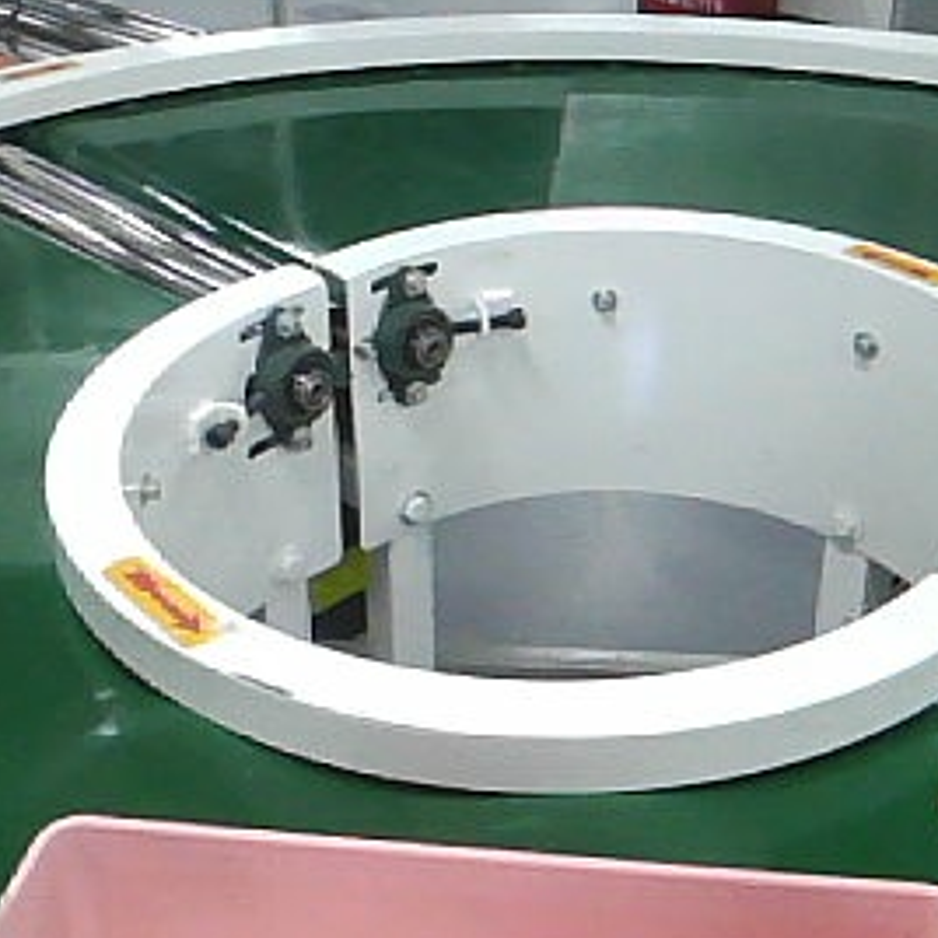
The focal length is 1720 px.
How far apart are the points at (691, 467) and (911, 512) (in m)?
0.19
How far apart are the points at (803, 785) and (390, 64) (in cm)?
111.2
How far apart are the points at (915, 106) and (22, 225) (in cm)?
84.4
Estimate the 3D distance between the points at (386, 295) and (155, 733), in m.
0.48
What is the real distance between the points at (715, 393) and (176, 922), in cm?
76.9
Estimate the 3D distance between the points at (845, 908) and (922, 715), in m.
0.24
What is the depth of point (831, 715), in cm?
78.1
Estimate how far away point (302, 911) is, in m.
0.62
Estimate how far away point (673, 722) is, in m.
0.77
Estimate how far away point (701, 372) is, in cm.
131.6
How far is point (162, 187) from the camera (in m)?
1.46
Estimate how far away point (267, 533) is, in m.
1.21
